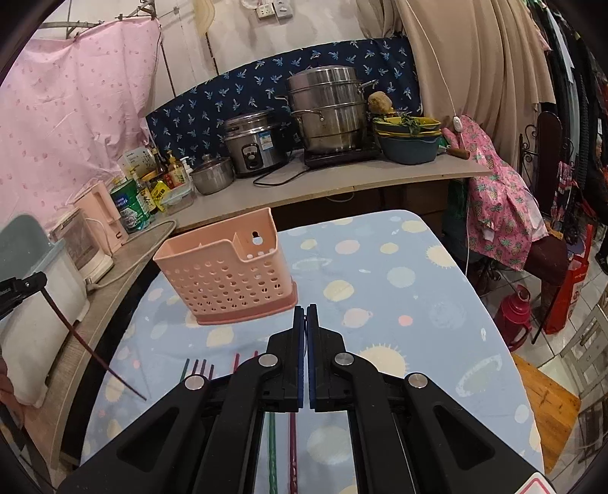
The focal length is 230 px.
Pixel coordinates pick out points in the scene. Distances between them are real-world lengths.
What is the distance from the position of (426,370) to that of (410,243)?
0.828ft

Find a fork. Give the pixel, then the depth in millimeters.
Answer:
(202, 369), 293 millimeters

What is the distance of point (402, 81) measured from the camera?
30.93 inches

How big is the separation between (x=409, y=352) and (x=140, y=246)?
729 mm

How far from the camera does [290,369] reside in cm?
7.7

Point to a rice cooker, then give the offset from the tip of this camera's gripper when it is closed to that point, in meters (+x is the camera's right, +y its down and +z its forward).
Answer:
(253,143), offset (-0.203, -0.470, 0.692)

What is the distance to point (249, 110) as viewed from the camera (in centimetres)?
97.2

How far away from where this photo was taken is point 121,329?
1.423 feet

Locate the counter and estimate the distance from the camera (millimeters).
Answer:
[304, 190], 664 millimeters

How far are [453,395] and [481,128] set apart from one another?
1180mm

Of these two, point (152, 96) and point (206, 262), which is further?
point (152, 96)

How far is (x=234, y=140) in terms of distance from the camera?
82.2cm

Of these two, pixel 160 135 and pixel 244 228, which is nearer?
pixel 244 228

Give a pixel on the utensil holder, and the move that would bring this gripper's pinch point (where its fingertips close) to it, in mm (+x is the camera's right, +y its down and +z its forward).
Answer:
[228, 266], offset (-103, -22, 172)

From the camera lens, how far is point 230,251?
11.33 inches

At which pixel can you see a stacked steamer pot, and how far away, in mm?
[329, 110], 665 mm

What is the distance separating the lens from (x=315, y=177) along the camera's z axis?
2.417 ft

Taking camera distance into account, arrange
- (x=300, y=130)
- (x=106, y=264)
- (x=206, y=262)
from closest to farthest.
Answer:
(x=206, y=262), (x=106, y=264), (x=300, y=130)

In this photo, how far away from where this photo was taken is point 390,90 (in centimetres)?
84.0

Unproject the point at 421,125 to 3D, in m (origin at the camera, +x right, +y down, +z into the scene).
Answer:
(0.356, -0.400, 0.580)

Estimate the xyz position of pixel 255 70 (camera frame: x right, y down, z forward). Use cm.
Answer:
(-23.5, -87.2, 84.3)

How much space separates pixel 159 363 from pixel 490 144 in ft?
4.172
